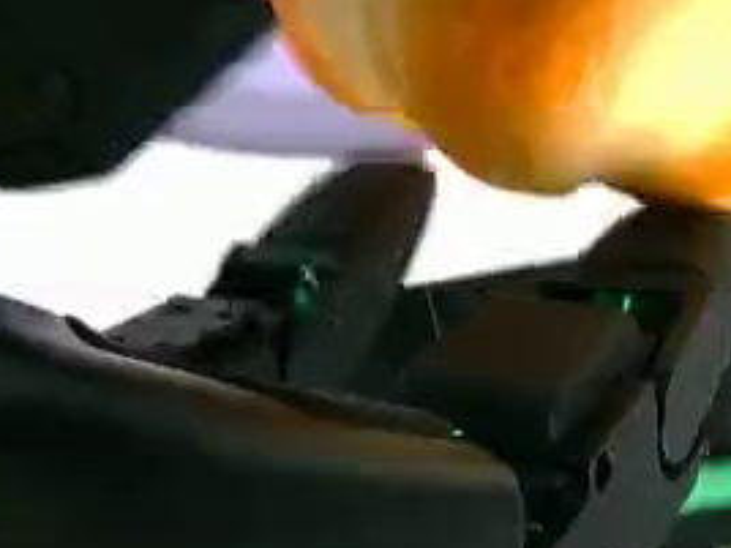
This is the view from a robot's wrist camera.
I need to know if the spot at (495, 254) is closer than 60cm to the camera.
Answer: yes
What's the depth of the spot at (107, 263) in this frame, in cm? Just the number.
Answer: 37.6
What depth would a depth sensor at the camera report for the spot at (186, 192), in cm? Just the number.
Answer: 33.5
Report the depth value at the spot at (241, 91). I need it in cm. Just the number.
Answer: 25.6
